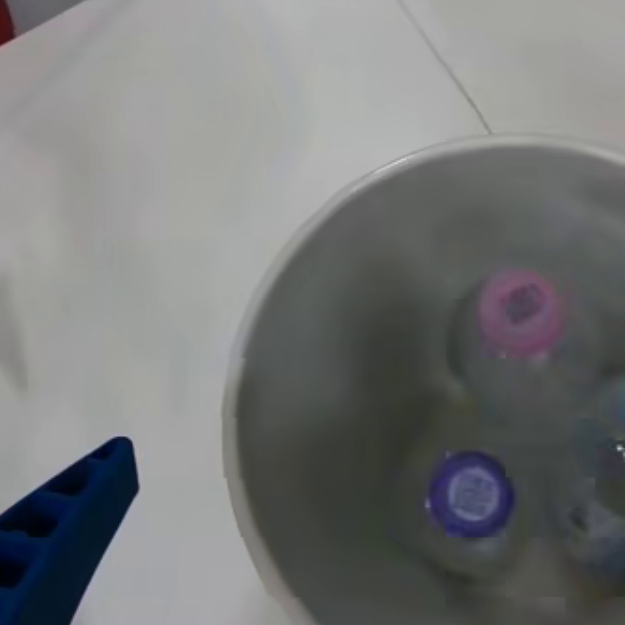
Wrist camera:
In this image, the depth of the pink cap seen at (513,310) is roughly 28 centimeters.
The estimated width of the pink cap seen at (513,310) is 3 centimeters.
